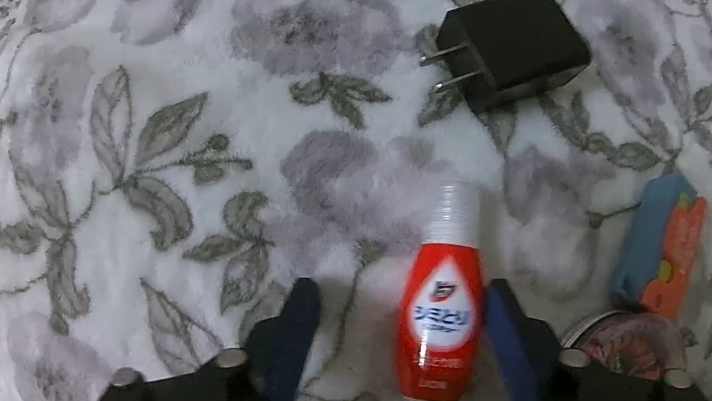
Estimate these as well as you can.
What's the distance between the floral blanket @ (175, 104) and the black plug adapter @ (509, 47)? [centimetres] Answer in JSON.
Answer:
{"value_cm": 13.5}
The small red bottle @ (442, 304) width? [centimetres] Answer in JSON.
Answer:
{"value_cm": 2.6}
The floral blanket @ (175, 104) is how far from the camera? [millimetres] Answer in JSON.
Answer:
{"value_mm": 130}
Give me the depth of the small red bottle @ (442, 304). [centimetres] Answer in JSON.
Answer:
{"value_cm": 11.5}
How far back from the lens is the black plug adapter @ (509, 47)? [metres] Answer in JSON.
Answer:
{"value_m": 0.131}
